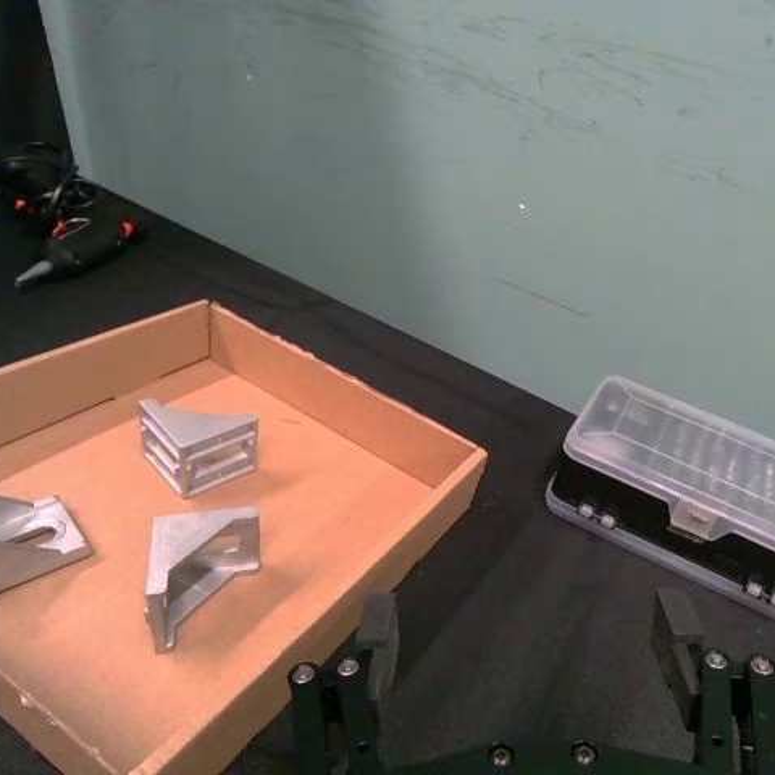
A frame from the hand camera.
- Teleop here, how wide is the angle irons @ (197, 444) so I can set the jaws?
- 5.6 cm wide.
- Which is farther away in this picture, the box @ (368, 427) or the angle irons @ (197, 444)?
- The box, by depth.
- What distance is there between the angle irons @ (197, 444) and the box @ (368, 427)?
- I'd say 9.4 cm.
